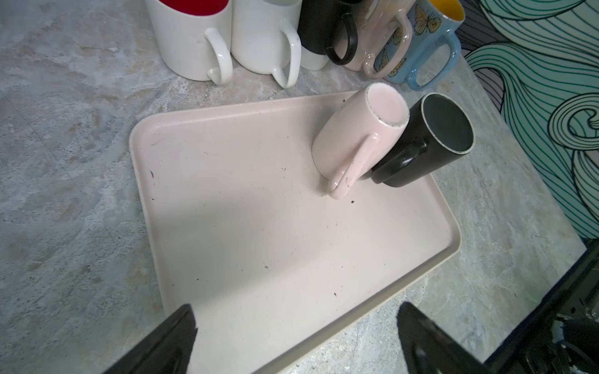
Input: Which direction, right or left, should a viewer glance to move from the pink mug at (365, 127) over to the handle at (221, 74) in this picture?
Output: left
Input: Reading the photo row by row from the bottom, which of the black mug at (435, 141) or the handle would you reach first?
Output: the black mug
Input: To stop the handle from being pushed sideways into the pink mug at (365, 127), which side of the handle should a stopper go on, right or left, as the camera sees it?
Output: right
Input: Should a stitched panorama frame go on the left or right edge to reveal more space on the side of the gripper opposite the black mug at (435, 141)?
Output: left
